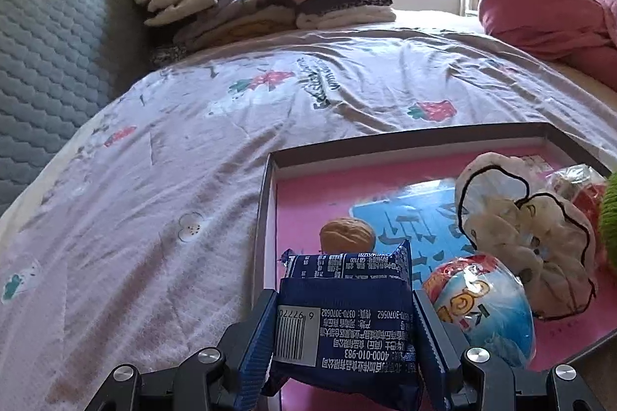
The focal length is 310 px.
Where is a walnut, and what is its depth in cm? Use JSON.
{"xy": [347, 232], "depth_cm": 18.3}
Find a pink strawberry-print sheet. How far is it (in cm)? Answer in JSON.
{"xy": [154, 176], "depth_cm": 29.3}
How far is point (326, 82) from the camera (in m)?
0.444
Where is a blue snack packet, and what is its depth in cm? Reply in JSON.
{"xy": [347, 328], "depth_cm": 10.0}
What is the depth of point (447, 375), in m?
0.070
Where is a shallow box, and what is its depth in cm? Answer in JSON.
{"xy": [265, 195], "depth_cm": 22.1}
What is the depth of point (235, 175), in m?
0.276
